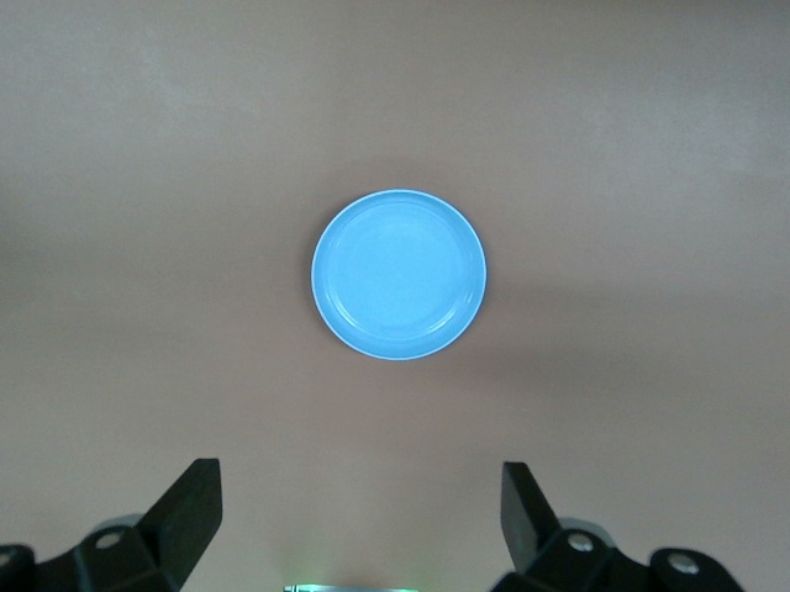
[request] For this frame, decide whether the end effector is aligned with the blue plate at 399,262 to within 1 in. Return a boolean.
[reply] false
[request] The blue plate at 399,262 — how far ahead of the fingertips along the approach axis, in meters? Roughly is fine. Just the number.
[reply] 0.40
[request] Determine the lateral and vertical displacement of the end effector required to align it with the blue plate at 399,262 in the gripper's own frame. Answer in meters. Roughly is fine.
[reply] right: 0.02 / up: 0.06
